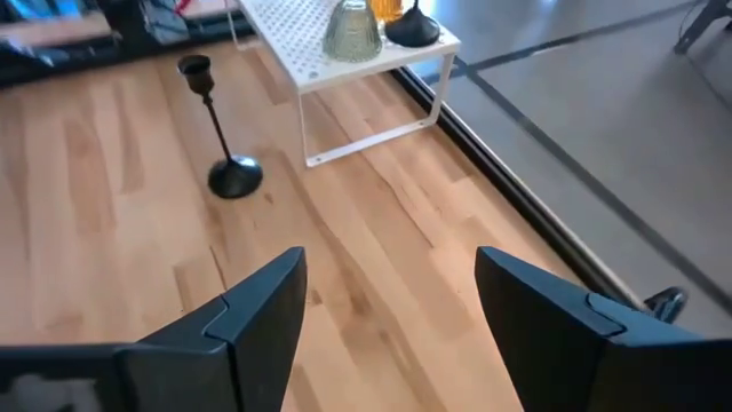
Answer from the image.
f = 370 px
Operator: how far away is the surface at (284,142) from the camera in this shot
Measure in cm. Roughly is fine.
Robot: Close to 53cm.
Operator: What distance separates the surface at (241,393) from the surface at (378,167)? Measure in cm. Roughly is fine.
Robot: Looks like 46cm.
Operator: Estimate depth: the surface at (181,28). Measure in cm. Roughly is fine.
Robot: Maybe 64cm.
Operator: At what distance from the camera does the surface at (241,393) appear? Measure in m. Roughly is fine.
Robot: About 0.06m.
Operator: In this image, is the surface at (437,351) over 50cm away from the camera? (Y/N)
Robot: N.
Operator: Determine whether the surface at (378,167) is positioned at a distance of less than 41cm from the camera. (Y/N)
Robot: N.
